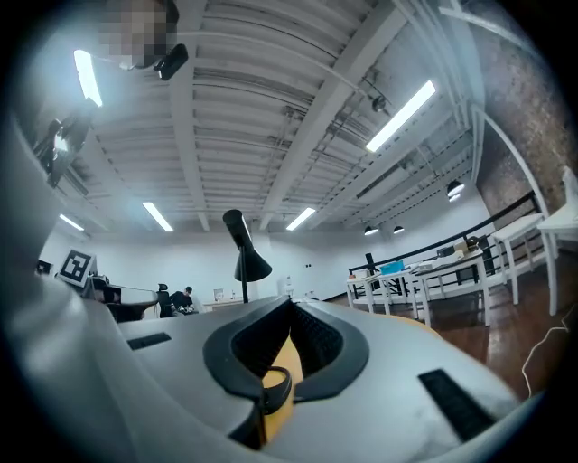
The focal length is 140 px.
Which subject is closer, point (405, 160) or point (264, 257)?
point (405, 160)

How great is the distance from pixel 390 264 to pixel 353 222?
3453 mm

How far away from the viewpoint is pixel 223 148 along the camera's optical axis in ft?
5.639

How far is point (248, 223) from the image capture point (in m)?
4.105

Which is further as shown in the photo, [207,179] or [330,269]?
[330,269]

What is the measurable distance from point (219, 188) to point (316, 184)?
2073mm

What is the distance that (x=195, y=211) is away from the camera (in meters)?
2.447

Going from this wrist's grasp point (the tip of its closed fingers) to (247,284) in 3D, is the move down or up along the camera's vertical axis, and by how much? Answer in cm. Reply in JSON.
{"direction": "down", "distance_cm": 143.3}

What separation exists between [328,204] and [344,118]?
2.496 metres

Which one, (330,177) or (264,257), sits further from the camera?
(264,257)

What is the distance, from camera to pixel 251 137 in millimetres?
1661

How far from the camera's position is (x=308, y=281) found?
424.4 cm

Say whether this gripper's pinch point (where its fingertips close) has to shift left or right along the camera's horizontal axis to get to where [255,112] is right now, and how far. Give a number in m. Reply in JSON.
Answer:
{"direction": "left", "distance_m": 0.438}

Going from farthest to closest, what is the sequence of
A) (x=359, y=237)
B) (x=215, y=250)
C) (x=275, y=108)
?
1. (x=359, y=237)
2. (x=215, y=250)
3. (x=275, y=108)

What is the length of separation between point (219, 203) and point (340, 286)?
4719mm

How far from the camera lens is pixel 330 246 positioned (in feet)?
16.813

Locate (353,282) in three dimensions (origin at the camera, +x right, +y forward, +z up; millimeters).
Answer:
(1188, 2401, -1001)

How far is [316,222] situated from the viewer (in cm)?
445.2

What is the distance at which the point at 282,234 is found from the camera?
14.762 feet

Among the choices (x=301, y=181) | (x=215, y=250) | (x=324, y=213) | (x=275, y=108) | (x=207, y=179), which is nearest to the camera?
(x=275, y=108)

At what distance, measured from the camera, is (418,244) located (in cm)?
388.1

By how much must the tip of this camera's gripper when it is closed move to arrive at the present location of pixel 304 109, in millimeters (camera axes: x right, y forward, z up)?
(177, 1312, 1596)

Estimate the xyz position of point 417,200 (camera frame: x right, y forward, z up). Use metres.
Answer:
(4.419, 3.737, 1.051)

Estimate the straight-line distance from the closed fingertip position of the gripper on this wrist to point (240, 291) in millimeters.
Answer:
3884

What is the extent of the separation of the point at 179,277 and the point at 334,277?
483.8 cm

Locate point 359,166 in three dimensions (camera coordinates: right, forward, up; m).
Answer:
(1.459, 2.596, 1.353)

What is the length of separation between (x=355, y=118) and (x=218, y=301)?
407.5 centimetres
